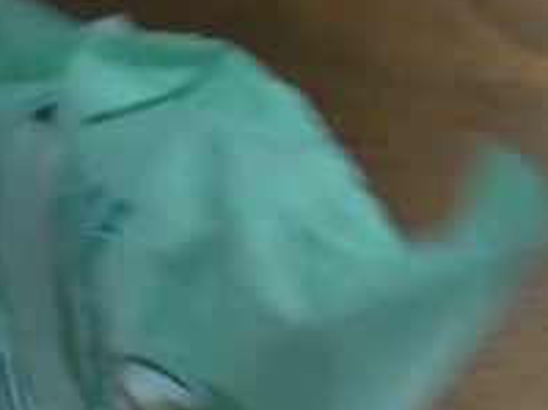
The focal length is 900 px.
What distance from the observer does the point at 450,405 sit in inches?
8.30

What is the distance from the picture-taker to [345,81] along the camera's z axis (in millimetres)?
166

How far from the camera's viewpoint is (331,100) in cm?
16.4

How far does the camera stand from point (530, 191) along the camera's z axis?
0.735 feet

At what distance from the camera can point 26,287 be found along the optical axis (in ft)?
0.33
